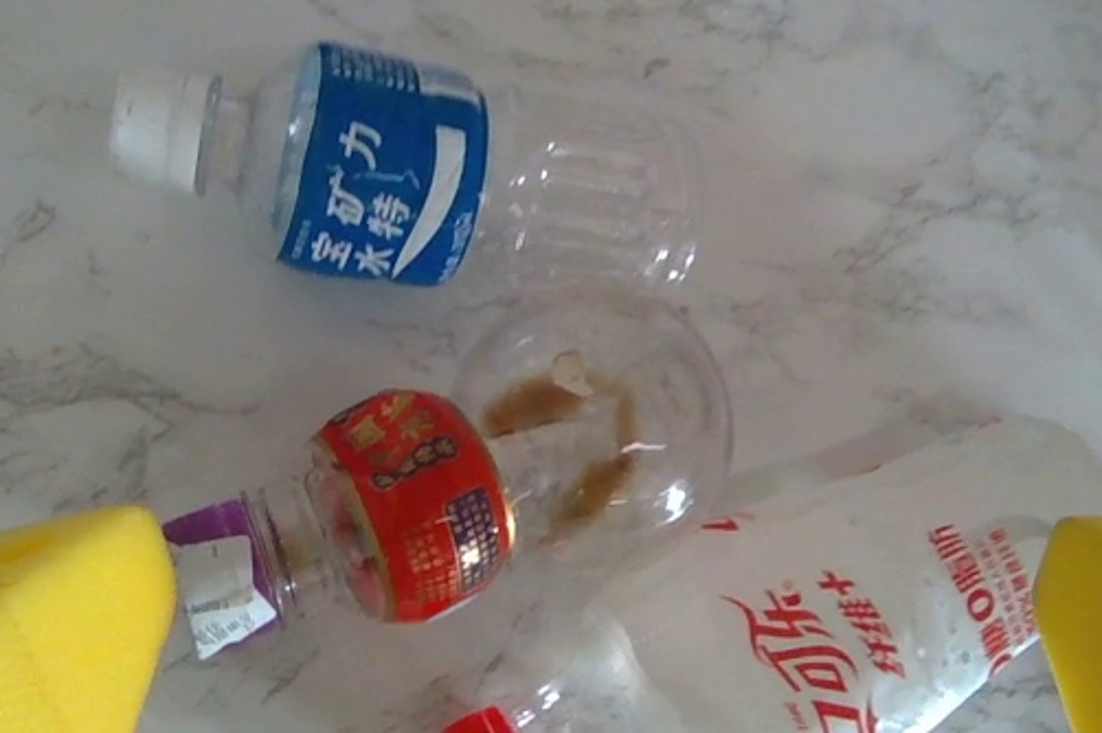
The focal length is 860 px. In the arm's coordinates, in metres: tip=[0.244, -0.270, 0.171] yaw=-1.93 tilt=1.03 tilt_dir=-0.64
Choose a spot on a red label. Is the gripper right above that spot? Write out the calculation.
Red label: at (433, 512)
Where the gripper would land: (347, 638)
Error right in the picture ≈ 0.007 m
Error up in the picture ≈ 0.025 m
Picture right, in the arm's axes = (cos(yaw), sin(yaw)) = (cos(-1.93), sin(-1.93)) = (-0.352, -0.936)
Picture up, in the arm's axes = (-sin(yaw), cos(yaw)) = (0.936, -0.352)
Move = error right × picture right + error up × picture up = 0.007 × (-0.352, -0.936) + 0.025 × (0.936, -0.352) = (0.021, -0.015) m
Target = tip + move = (0.244, -0.270) + (0.021, -0.015) = (0.265, -0.285) m
Length of the move = √(0.021² + (-0.015)²) = 0.026 m
Lined up (within 0.02 m)? 0.026 ≥ 0.02, so no
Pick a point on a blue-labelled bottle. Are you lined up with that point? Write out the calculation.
Blue-labelled bottle: at (374, 163)
Where the gripper would land: (347, 638)
Error right in the picture ≈ -0.019 m (measured parallel to the ground, though from here the point appears right of the landing spot)
Error up in the picture ≈ 0.107 m
Picture right, in the arm's axes = (cos(yaw), sin(yaw)) = (cos(-1.93), sin(-1.93)) = (-0.352, -0.936)
Picture up, in the arm's axes = (-sin(yaw), cos(yaw)) = (0.936, -0.352)
Move = error right × picture right + error up × picture up = -0.019 × (-0.352, -0.936) + 0.107 × (0.936, -0.352) = (0.107, -0.020) m
Target = tip + move = (0.244, -0.270) + (0.107, -0.020) = (0.351, -0.290) m
Length of the move = √(0.107² + (-0.020)²) = 0.109 m
Lined up (within 0.02 m)? 0.109 ≥ 0.02, so no
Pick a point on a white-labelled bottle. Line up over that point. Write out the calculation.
White-labelled bottle: at (765, 666)
Where the gripper would land: (347, 638)
Error right in the picture ≈ 0.104 m
Error up in the picture ≈ -0.004 m
Picture right, in the arm's axes = (cos(yaw), sin(yaw)) = (cos(-1.93), sin(-1.93)) = (-0.352, -0.936)
Picture up, in the arm's axes = (-sin(yaw), cos(yaw)) = (0.936, -0.352)
Move = error right × picture right + error up × picture up = 0.104 × (-0.352, -0.936) + (-0.004) × (0.936, -0.352) = (-0.040, -0.096) m
Target = tip + move = (0.244, -0.270) + (-0.040, -0.096) = (0.204, -0.366) m
Length of the move = √((-0.040)² + (-0.096)²) = 0.104 m
Already lined up (within 0.02 m)? 0.104 ≥ 0.02, so no
